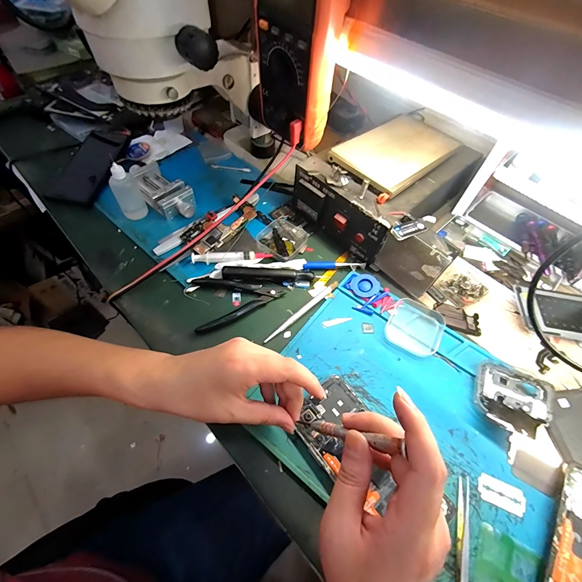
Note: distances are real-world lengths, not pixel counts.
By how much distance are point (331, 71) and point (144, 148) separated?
1.281ft

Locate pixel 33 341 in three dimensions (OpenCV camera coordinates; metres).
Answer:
(-0.243, 0.048, 0.279)

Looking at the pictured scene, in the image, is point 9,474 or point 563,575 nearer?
point 563,575

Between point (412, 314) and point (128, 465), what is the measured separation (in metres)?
1.028

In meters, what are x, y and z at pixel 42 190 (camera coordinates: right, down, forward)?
(-0.406, -0.163, 0.481)

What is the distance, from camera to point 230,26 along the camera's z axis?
77.9 centimetres

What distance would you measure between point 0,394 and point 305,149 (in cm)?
40.5

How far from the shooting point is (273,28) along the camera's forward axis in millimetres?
277

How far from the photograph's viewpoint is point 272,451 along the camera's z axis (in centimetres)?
29.1

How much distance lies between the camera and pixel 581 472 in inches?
11.33

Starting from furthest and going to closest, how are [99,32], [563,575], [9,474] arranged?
[9,474] → [99,32] → [563,575]

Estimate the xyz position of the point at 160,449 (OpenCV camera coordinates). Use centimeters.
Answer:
(-42.7, 51.9, 96.4)

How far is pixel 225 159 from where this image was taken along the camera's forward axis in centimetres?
55.8

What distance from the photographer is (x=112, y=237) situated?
441 mm

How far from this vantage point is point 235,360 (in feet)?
0.796

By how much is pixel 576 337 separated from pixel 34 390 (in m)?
0.622

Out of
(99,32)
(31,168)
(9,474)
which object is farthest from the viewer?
(9,474)

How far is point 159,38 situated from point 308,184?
0.745 ft

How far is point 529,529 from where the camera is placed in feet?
0.886

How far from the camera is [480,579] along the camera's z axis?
249mm

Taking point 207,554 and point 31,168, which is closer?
point 207,554

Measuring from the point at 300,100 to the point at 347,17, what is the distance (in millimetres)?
77
